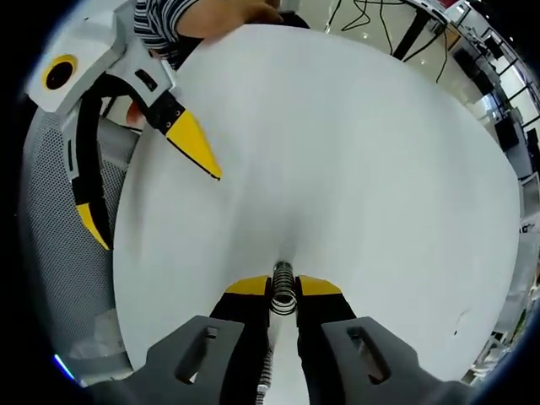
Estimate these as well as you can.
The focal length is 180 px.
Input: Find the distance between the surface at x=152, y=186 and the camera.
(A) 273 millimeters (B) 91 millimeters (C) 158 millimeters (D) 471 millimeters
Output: (C)
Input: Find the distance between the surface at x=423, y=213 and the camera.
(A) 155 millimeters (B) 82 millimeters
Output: (A)
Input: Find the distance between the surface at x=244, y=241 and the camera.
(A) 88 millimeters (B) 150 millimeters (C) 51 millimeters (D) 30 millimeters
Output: (B)
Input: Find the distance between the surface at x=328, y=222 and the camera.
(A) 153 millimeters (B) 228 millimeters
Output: (A)
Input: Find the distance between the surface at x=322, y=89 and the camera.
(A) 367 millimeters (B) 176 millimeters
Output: (B)
